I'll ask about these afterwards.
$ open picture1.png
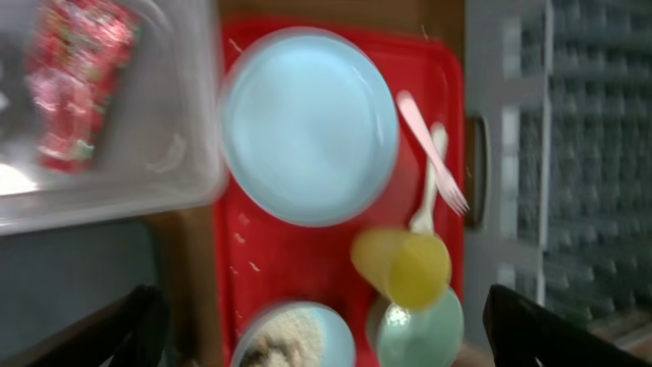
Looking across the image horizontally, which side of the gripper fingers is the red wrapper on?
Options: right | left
left
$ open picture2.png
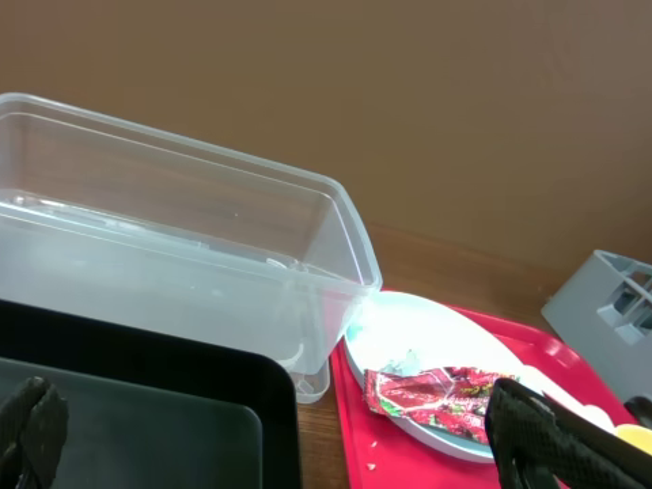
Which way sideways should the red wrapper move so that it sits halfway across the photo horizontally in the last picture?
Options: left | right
left
